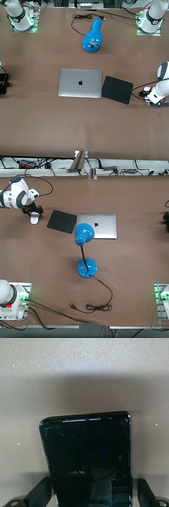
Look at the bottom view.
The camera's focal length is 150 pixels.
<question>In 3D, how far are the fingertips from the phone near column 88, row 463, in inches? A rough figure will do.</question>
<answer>roughly 2in</answer>
